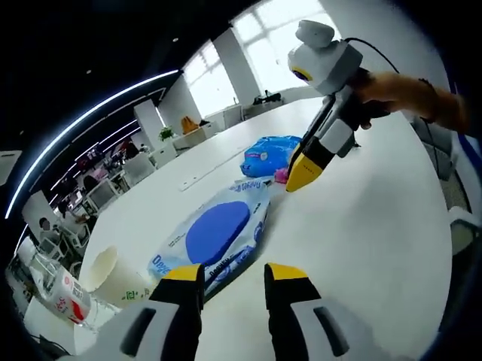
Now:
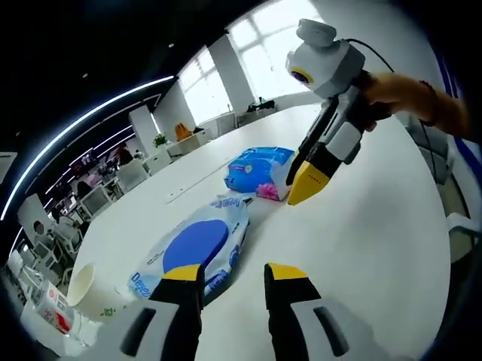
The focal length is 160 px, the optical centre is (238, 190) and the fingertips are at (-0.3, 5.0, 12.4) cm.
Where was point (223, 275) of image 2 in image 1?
[249, 250]
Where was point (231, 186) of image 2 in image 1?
[247, 173]
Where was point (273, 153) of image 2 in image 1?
[287, 141]
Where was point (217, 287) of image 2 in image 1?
[243, 262]
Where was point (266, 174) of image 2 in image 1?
[282, 160]
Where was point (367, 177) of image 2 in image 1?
[371, 170]
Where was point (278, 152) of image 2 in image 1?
[292, 140]
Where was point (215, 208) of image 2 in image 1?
[234, 192]
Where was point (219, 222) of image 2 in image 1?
[240, 203]
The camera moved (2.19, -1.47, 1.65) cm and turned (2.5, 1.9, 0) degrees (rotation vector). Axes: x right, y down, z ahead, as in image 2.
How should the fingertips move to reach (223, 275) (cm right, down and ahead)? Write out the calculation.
Match in image 1: (249, 250)
Lens distortion: too large to triangulate
Depth by eye: about 15.0 cm
Right of the camera: about -1.6 cm
Down from the camera: about 9.0 cm
From the fingertips = (right, down, depth) - fingertips = (-1.6, 9.0, 15.0) - (-0.3, 5.0, 12.4) = (-1.3, 4.0, 2.6) cm
Is that point where the fingertips would close? no
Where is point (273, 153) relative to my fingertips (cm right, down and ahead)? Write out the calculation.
Match in image 1: (287, 141)
Lens distortion: small
Without the rotation = (287, 141) rotated by (-2.5, -1.9, 0) degrees = (281, 149)
Shift in x = 281 - 273 = 8 px, too small to triangulate
Depth by eye: about 26.7 cm
Right of the camera: about 6.0 cm
Down from the camera: about -6.5 cm
From the fingertips = (right, down, depth) - fingertips = (6.0, -6.5, 26.7) - (-0.3, 5.0, 12.4) = (6.3, -11.5, 14.3) cm
Is that point where the fingertips would close? no
